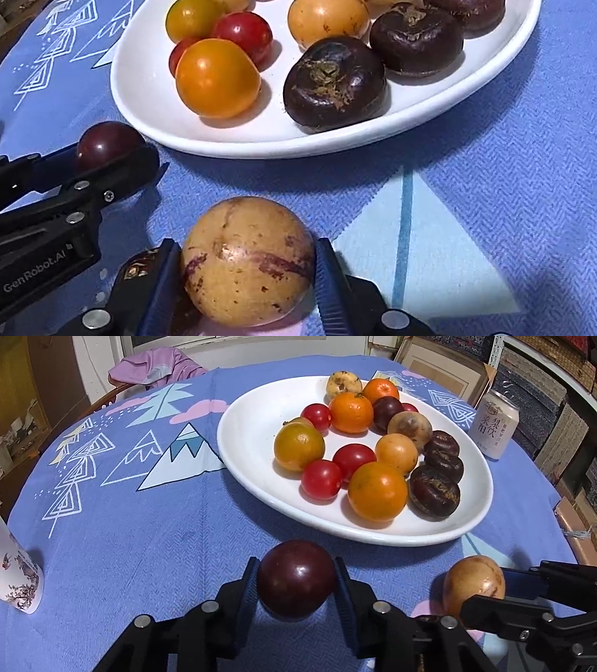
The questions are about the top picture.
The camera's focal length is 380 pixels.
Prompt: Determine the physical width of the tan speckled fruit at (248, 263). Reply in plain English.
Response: The tan speckled fruit at (248, 263) is roughly 4.1 cm across.

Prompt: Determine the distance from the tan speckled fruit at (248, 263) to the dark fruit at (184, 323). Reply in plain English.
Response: The tan speckled fruit at (248, 263) and the dark fruit at (184, 323) sit about 4.7 cm from each other.

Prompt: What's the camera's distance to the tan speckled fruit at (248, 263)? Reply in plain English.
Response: The tan speckled fruit at (248, 263) has a depth from the camera of 10.6 cm.

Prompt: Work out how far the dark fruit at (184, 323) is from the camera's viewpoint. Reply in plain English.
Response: The estimated depth of the dark fruit at (184, 323) from the camera is 13.0 cm.

